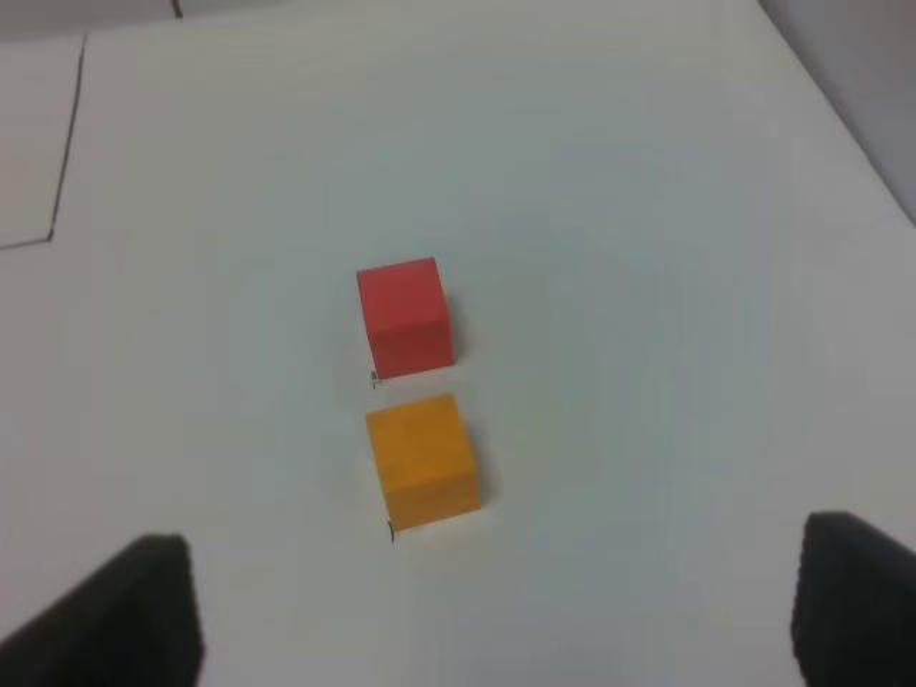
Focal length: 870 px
Operator: Grasp planning: width of the loose orange cube at <421, 460>? I need it in centimetres. Roughly is fine.
Robot: ~4 centimeters.
Operator: how wide the loose red cube at <405, 314> is? I need it in centimetres. Roughly is fine.
Robot: ~4 centimeters.
Operator: From this vantage point, how far off is the loose red cube at <405, 314>? I need it in centimetres. Roughly is fine.
Robot: ~42 centimeters.
